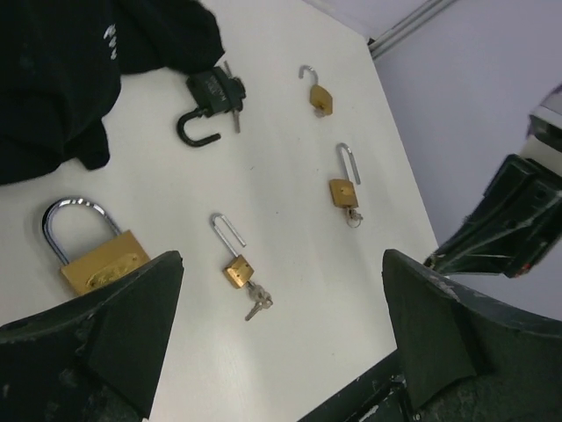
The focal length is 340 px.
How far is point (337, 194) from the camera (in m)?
0.55
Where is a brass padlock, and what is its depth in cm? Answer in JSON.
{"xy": [119, 255], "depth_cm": 29.1}
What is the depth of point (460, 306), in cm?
8.4
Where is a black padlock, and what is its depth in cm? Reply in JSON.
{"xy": [219, 92], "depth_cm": 42.4}
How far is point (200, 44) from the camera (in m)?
0.42
